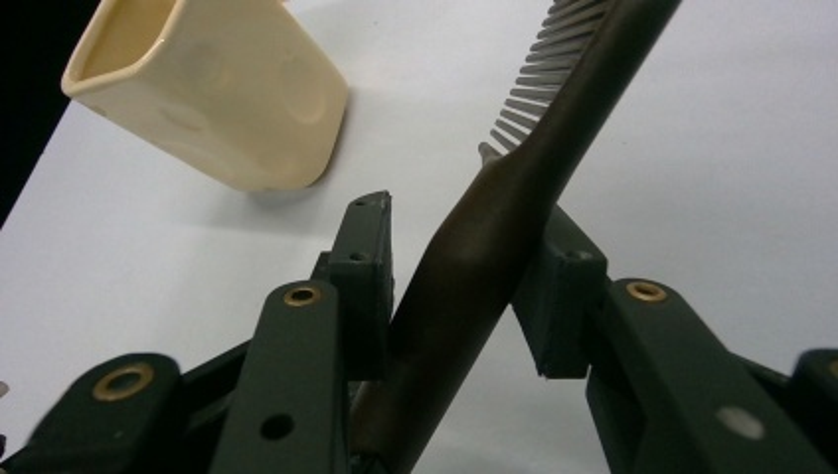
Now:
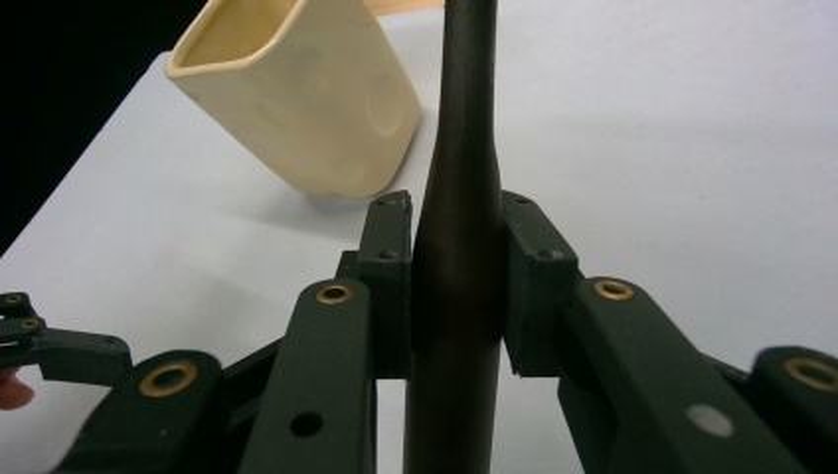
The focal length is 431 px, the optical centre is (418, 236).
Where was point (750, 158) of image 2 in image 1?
[668, 96]
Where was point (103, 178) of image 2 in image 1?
[52, 203]
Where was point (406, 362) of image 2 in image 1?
on the gripper
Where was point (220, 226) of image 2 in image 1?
[170, 236]
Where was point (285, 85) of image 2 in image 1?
[184, 87]
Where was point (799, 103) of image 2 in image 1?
[711, 32]
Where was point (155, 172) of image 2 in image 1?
[102, 190]
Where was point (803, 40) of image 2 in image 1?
out of view
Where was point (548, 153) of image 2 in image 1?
[476, 116]
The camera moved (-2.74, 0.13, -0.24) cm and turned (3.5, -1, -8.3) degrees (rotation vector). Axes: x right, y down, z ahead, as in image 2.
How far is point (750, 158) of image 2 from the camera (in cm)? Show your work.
Match in image 1: (668, 96)
Lens distortion: small
With the camera's turn undone = (668, 96) rotated by (-3.5, 1, 8.3) degrees = (690, 161)
Disparity in x = 690 − 750 = -60 px
Pixels from centre = 690 − 418 = 272 px
Depth = (focal length × move right − pixels from centre × move ahead) / disparity = (431 × (-2.74) − 272 × (-0.24)) / (-60) = (-1180.94 − (-65.28)) / (-60) = -1115.66 / (-60) = 18.6 cm
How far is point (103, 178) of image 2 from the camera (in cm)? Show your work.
Match in image 1: (52, 203)
Lens distortion: small
With the camera's turn undone = (52, 203) rotated by (-3.5, 1, 8.3) degrees = (74, 179)
Disparity in x = 74 − 103 = -29 px
Pixels from centre = 74 − 418 = -344 px
Depth = (focal length × move right − pixels from centre × move ahead) / disparity = (431 × (-2.74) − (-344) × (-0.24)) / (-29) = (-1180.94 − 82.56) / (-29) = -1263.5 / (-29) = 43.6 cm
